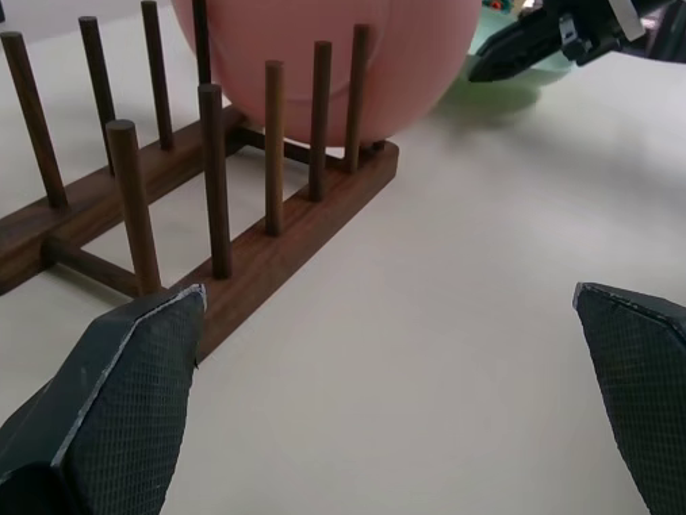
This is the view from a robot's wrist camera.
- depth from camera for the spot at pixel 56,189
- about 0.262 m
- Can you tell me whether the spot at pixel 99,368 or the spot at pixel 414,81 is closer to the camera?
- the spot at pixel 99,368
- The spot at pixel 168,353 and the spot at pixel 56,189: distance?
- about 0.218 m
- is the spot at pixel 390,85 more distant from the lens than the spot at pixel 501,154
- no
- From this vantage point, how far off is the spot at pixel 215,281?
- about 0.231 m
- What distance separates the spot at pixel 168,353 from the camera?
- about 0.083 m
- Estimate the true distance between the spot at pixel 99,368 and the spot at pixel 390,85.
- about 0.256 m
